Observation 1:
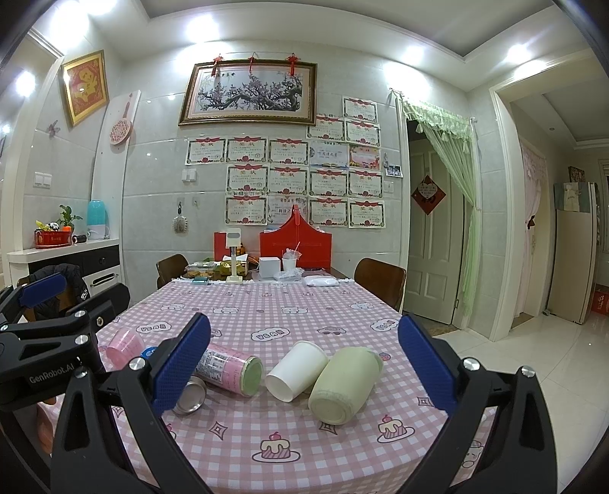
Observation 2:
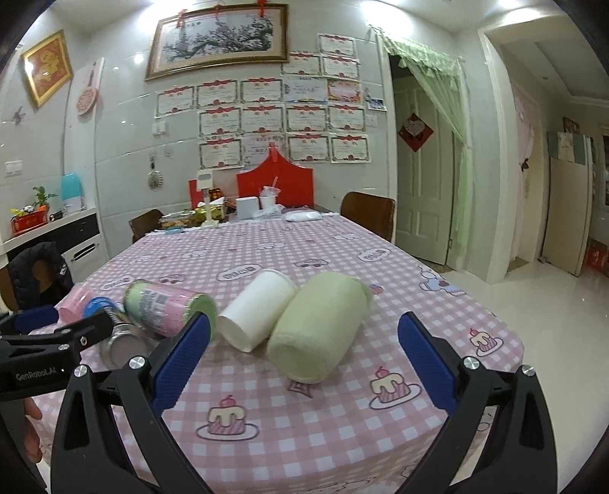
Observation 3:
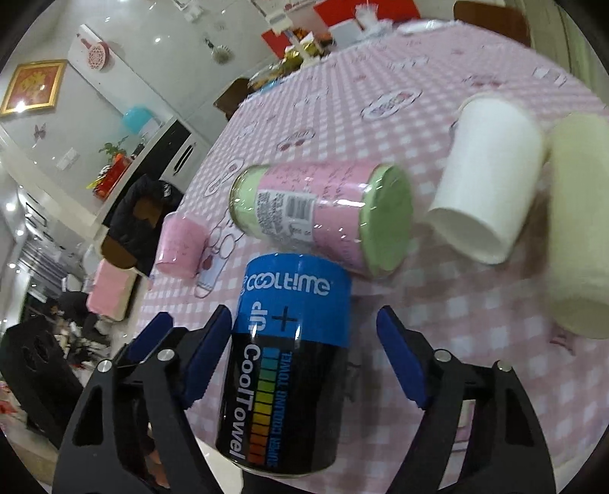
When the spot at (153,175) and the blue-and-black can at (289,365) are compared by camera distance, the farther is the spot at (153,175).
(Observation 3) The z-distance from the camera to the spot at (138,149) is 110 cm.
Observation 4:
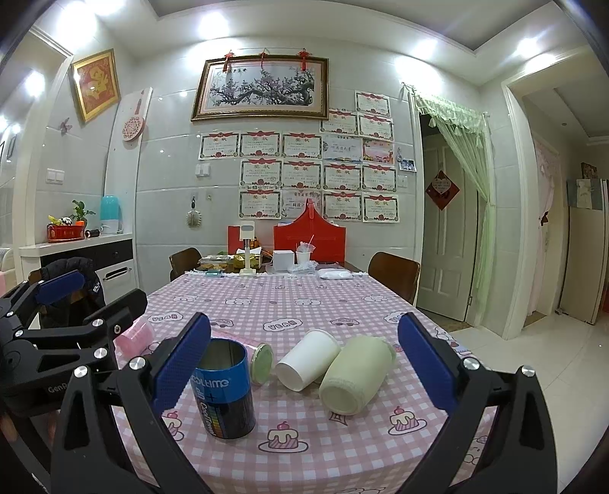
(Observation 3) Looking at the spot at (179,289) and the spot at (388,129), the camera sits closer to the spot at (388,129).
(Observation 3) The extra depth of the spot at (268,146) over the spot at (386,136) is 14 cm.
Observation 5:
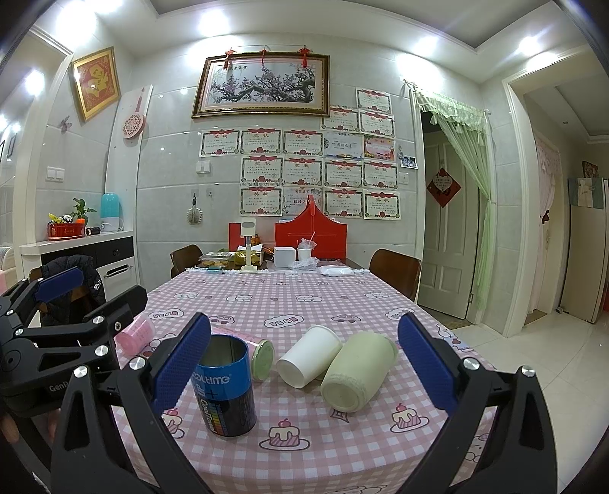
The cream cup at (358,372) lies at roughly 25 cm from the camera.
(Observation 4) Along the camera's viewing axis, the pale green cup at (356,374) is 25 cm out.
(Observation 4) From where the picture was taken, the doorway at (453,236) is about 207 cm away.
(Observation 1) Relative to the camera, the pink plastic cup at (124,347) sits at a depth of 30 cm.
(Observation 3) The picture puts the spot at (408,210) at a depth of 13 cm.
